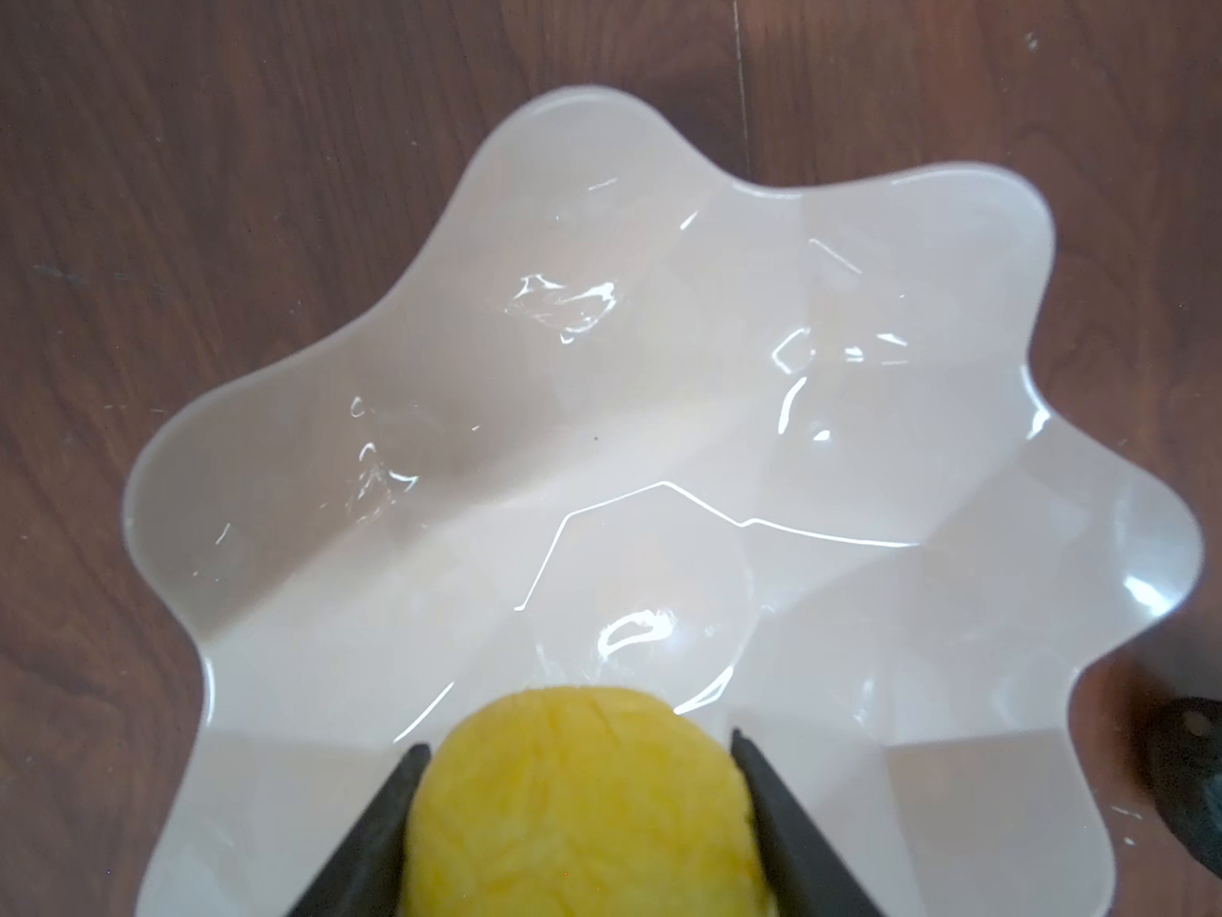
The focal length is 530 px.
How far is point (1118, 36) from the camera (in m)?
0.178
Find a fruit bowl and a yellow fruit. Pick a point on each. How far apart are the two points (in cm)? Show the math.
Fruit bowl: pixel (677, 451), depth ≈ 16.6 cm
Yellow fruit: pixel (582, 809), depth ≈ 6.1 cm
Gap across the image ≈ 4.9 cm
Depth gap = 16.6 − 6.1 = 10.5 cm
Total distance = √(gap across the image² + depth gap²) = √(4.9² + 10.5²) = 11.6 cm
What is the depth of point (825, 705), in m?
0.166
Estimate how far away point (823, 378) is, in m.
0.164
